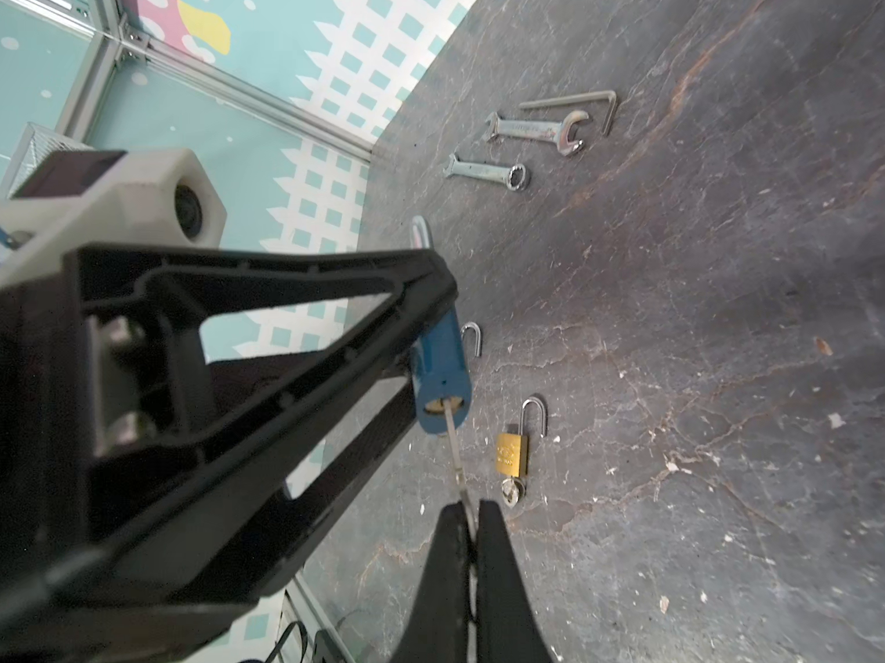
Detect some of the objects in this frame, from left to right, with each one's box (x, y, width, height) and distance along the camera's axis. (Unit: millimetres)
1. silver wrench: [443, 153, 86, 38]; 330 mm
2. silver wrench: [483, 110, 107, 46]; 290 mm
3. brass padlock: [496, 396, 51, 82]; 257 mm

